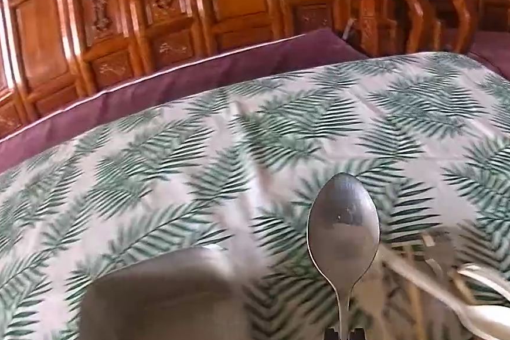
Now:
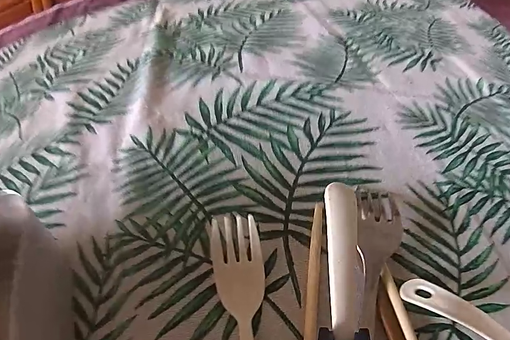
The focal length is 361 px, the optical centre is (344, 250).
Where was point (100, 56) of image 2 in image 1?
[197, 144]
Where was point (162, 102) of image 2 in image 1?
[272, 182]
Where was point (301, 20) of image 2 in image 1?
[353, 107]
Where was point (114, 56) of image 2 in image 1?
[211, 145]
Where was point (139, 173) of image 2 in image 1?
[277, 233]
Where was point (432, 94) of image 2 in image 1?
[463, 155]
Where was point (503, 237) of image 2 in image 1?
out of view
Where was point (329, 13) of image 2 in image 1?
[371, 96]
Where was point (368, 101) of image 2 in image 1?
[420, 167]
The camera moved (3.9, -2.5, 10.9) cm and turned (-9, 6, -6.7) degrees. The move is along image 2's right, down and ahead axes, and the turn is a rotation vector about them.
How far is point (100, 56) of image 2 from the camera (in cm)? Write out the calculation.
In image 1: (197, 144)
Lens distortion: too large to triangulate
Depth by eye: about 26.8 cm
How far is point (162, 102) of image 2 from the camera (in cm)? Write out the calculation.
In image 1: (272, 182)
Lens distortion: too large to triangulate
Depth by eye: about 23.6 cm
